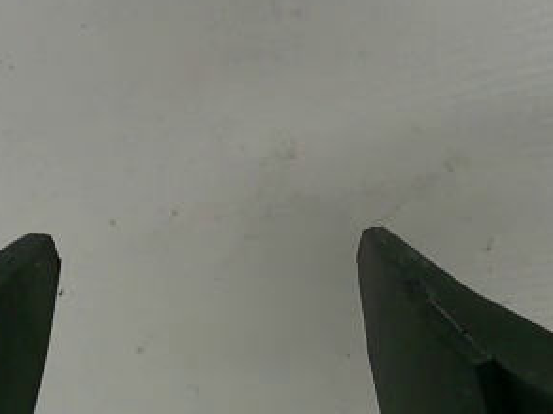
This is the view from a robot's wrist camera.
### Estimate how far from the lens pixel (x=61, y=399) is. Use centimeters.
37.7 centimeters, roughly.

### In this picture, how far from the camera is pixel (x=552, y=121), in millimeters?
It's about 276 millimeters away.

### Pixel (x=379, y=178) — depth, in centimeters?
It's roughly 30.0 centimeters from the lens.

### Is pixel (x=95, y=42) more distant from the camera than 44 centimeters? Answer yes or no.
no

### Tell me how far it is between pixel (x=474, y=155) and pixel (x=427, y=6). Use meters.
I'd say 0.059 meters.

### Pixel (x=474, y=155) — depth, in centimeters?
It's roughly 28.7 centimeters from the lens.

